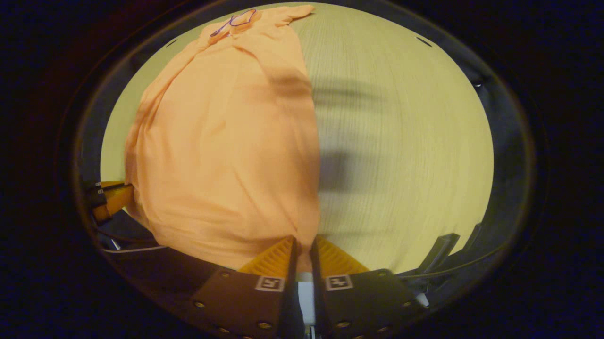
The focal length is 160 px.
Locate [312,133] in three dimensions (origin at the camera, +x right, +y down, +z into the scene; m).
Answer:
(0.008, -0.037, 0.117)

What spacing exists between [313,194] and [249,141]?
70 millimetres

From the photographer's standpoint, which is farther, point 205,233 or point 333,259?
point 205,233

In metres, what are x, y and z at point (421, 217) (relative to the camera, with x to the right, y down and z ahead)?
(0.127, 0.053, 0.119)

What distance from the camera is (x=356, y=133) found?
0.12 meters

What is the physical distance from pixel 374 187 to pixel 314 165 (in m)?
0.06

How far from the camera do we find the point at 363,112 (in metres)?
0.12

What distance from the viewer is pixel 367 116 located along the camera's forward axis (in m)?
0.12

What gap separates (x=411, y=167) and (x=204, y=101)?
21.5 centimetres

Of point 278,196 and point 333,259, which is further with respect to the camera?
point 278,196

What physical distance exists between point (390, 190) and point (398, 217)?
3.4 cm

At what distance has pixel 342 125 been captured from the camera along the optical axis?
11.7 cm

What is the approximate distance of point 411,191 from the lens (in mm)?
118

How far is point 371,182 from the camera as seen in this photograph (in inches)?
4.66

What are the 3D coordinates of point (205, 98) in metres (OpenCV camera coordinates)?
(-0.098, -0.086, 0.110)

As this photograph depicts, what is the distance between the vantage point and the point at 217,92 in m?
0.11

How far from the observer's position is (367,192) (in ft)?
0.39

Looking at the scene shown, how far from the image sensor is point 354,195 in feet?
0.39

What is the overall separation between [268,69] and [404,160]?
160mm

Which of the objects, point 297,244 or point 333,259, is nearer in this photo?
point 333,259

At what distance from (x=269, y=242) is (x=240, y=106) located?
14.2 cm
